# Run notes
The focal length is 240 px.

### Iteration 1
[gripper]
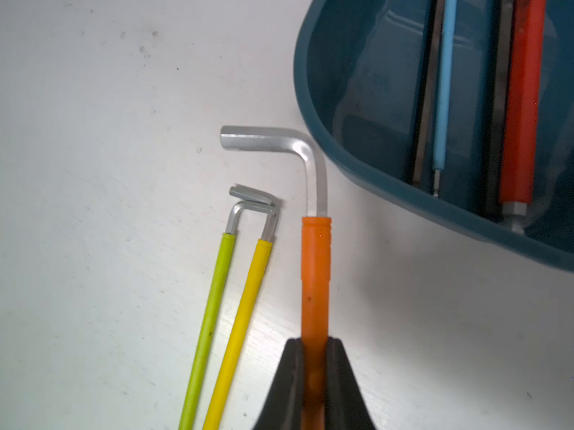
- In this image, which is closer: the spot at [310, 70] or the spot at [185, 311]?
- The spot at [310, 70].
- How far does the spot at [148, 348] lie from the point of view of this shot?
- ~6.8 inches.
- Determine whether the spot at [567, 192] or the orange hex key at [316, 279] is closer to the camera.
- The orange hex key at [316, 279].
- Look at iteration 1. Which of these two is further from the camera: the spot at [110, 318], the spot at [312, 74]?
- The spot at [110, 318].

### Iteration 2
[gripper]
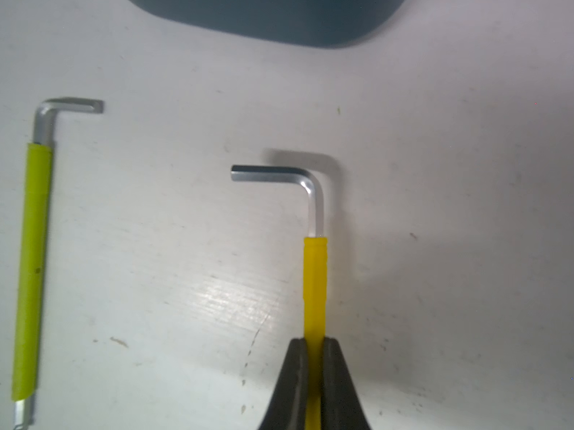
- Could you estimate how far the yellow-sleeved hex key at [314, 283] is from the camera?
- ~3.5 inches.
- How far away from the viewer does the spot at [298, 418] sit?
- ~2.5 inches.
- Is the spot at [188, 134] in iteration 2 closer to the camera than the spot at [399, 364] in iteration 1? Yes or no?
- Yes.
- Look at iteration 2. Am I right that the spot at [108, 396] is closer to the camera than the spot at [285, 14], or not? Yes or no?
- No.
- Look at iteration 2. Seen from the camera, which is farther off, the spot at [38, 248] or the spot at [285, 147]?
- The spot at [38, 248].
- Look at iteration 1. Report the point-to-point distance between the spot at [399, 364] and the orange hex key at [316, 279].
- ~4.0 inches.
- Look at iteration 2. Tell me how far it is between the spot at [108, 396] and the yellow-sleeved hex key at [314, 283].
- ~4.9 inches.
